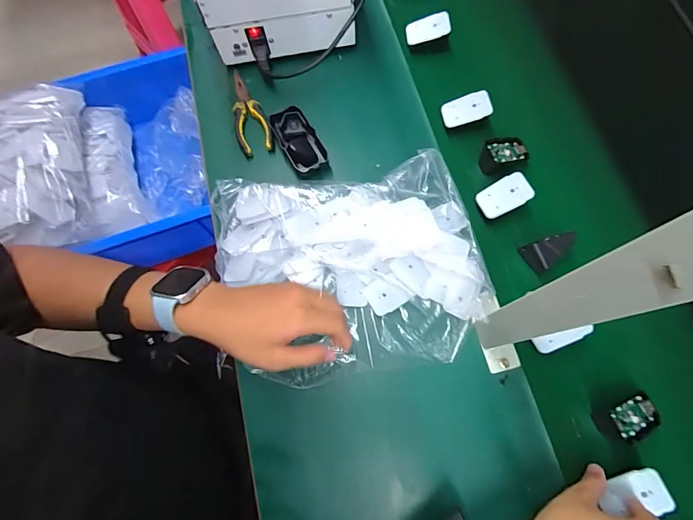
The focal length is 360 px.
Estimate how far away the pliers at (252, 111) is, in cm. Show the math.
Opposite edges: (235, 71), (251, 158)
True size across the view ≈ 13.4 cm
Apparent size = √((251 − 235)² + (158 − 71)²) = 88 px
Depth = focal length × true size ÷ apparent size = 360 × 13.4 ÷ 88 = 54.8 cm
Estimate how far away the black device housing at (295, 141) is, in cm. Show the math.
Opposite edges: (281, 111), (315, 173)
True size across the view ≈ 10.4 cm
Apparent size = √((315 − 281)² + (173 − 111)²) = 71 px
Depth = focal length × true size ÷ apparent size = 360 × 10.4 ÷ 71 = 52.7 cm
